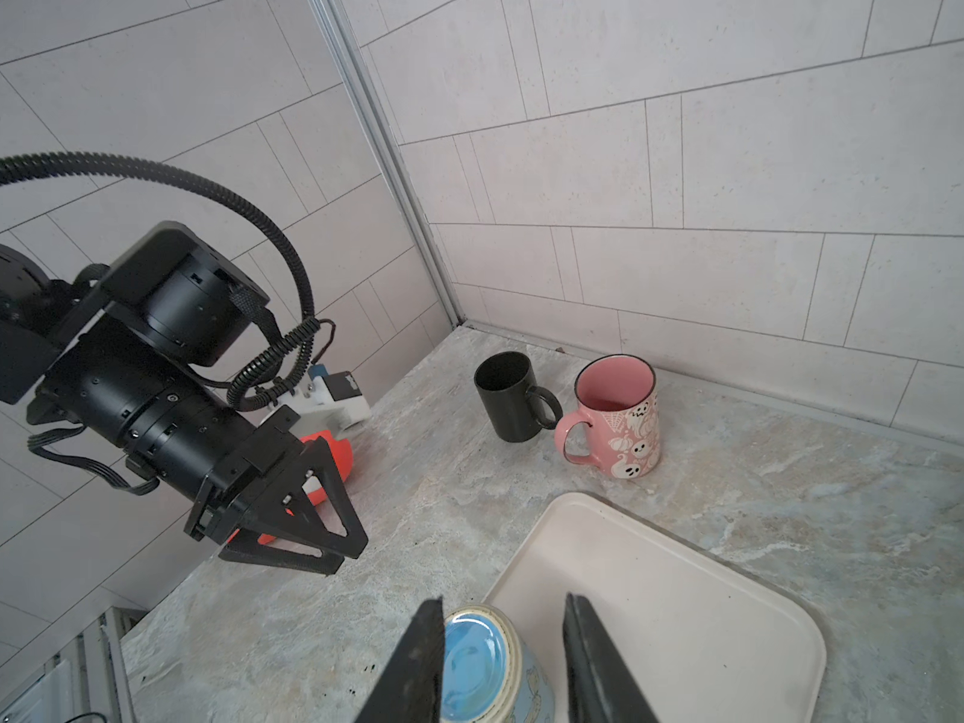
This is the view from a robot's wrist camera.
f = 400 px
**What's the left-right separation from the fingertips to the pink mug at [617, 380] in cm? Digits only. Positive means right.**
+13.1

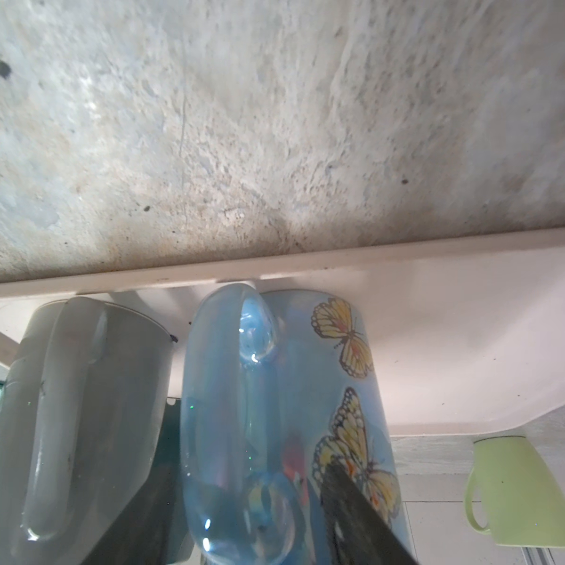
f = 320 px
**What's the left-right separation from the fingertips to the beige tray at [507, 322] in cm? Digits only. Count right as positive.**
+13.3

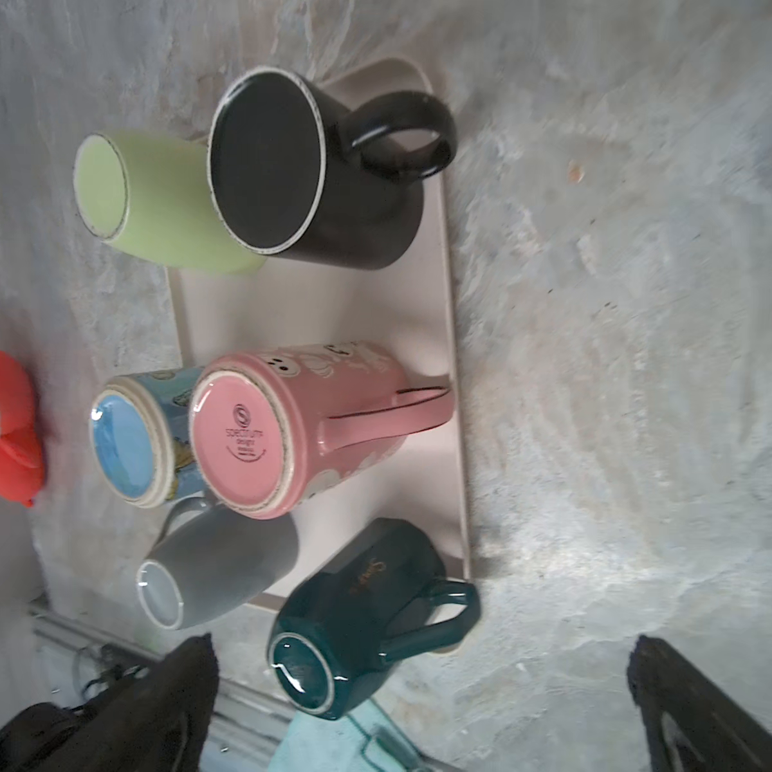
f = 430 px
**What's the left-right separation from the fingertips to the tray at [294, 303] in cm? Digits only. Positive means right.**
-10.8

